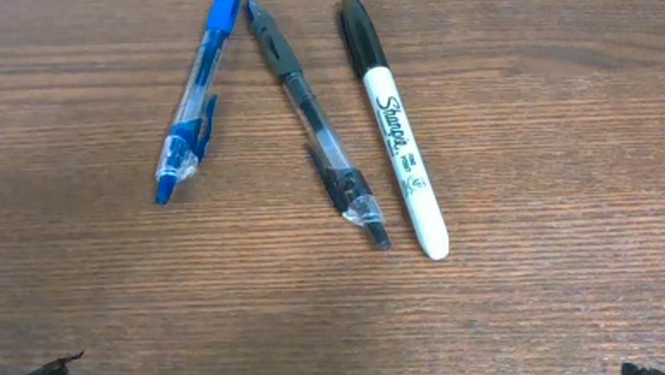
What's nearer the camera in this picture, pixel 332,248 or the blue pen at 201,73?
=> pixel 332,248
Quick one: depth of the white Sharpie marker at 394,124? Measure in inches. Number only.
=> 8.6
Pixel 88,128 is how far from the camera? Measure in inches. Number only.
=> 9.6
